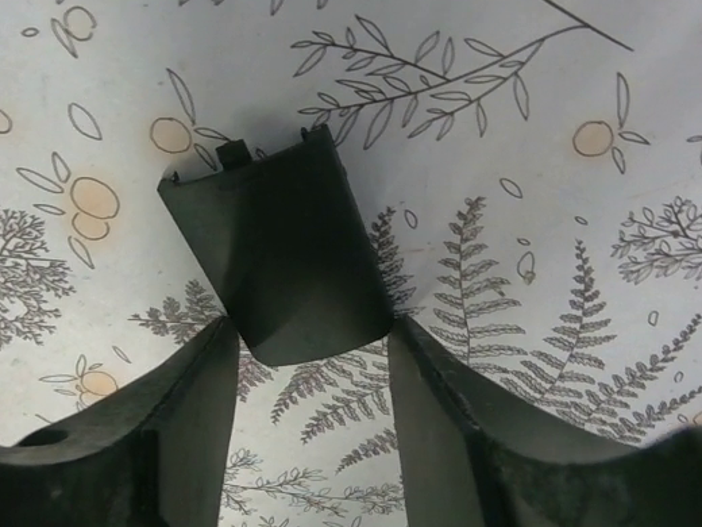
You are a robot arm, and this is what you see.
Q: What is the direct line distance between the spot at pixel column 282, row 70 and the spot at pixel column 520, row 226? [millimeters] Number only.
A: 64
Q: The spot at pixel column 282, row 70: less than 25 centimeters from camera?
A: Yes.
